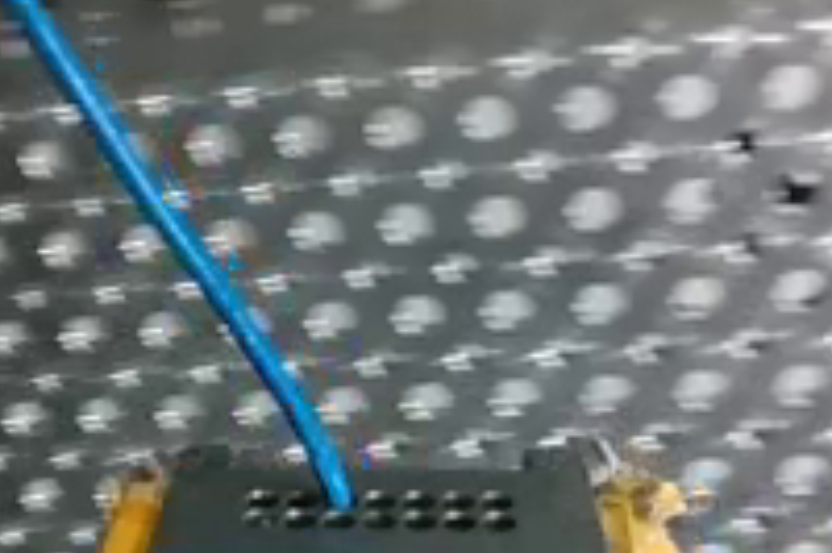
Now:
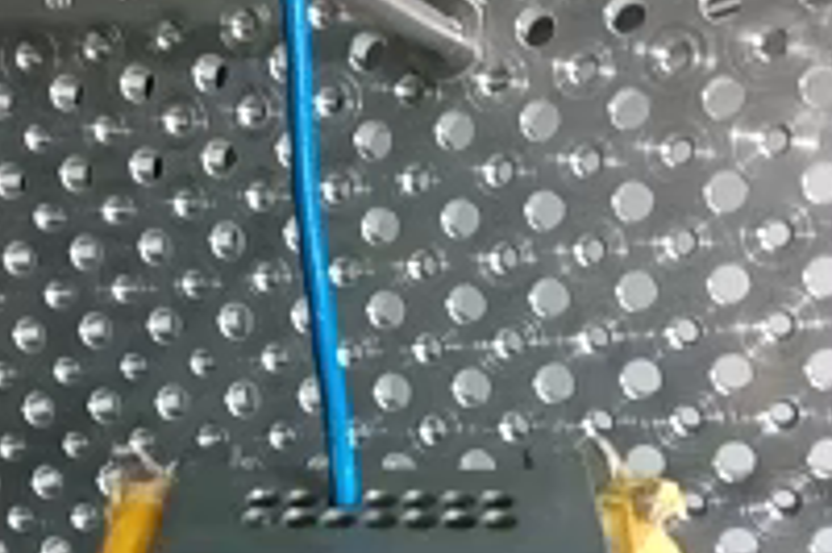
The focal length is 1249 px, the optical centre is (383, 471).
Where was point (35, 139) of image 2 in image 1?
out of view
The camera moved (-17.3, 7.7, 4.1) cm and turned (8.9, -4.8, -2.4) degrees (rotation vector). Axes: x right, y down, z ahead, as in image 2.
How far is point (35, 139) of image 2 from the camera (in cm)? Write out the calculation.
Match in image 1: out of view, so can't triangulate
Estimated depth ≈ 32.9 cm
